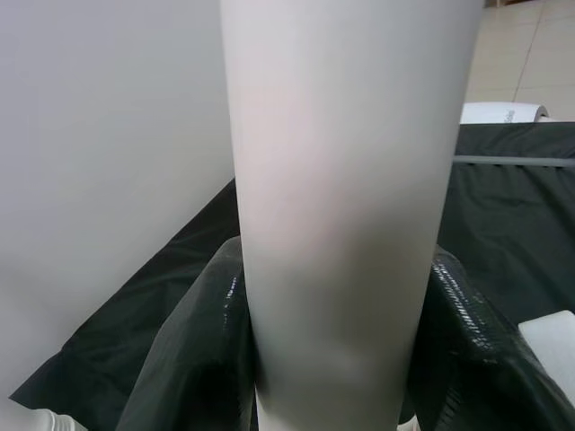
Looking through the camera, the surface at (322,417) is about 2.6 inches away.
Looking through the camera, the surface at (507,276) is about 15.8 inches away.
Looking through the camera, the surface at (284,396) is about 2.7 inches away.
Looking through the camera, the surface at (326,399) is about 2.5 inches away.
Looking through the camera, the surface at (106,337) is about 18.4 inches away.
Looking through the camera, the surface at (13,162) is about 15.5 inches away.
